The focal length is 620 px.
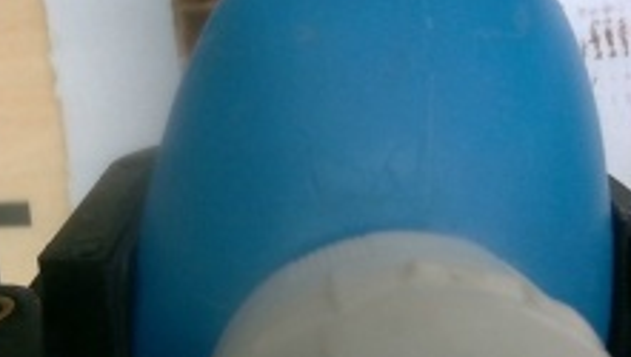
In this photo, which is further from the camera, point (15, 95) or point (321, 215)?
point (15, 95)

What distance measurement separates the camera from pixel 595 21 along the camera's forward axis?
49.1 cm

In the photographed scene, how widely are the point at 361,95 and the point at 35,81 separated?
0.49m

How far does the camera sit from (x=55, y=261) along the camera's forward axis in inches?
2.84

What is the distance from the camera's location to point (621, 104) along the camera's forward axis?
0.51 meters

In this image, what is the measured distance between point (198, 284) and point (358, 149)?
24 mm

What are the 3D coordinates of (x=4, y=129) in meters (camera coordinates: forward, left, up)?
(0.507, 0.262, 0.041)

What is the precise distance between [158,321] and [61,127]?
476 mm

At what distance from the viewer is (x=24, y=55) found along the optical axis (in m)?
0.49

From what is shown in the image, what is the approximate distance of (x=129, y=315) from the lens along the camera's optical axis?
0.08 m

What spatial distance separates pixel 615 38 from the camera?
0.49m

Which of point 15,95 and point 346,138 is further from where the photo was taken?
point 15,95

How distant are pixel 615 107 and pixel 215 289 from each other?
1.661 feet

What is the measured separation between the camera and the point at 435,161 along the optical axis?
71mm

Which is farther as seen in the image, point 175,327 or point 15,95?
point 15,95

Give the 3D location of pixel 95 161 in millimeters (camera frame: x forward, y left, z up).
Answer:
(507, 183, 15)

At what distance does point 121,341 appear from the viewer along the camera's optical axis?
0.08 metres

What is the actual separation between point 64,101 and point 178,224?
0.47 meters

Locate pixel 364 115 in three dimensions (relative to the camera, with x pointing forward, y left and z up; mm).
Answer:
(72, -5, 7)

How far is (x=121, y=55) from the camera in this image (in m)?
0.49
